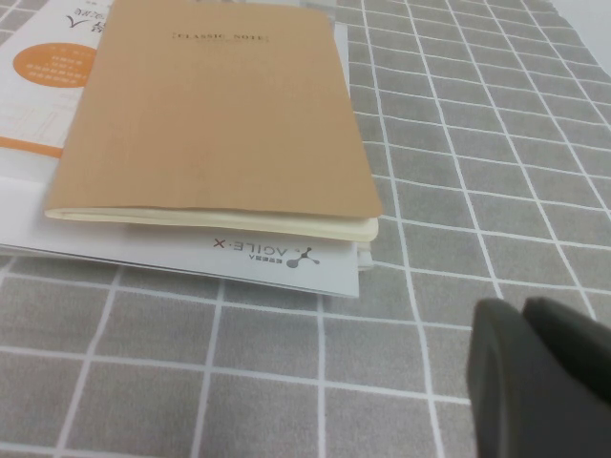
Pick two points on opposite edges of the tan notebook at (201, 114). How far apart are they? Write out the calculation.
Physical size ~ 13.9 cm
Endpoints: (79, 103), (358, 130)
Size in the image = sqrt((358 - 79)**2 + (130 - 103)**2) = 280 px
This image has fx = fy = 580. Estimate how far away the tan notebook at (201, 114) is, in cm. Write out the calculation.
Depth = focal length * physical size / size in the image = 580 * 13.9 / 280 = 28.8 cm
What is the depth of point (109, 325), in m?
0.250
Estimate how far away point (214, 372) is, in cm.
24.0
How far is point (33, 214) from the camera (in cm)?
26.0
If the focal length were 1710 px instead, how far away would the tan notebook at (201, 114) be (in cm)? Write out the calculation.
Depth = focal length * physical size / size in the image = 1710 * 13.9 / 280 = 84.9 cm
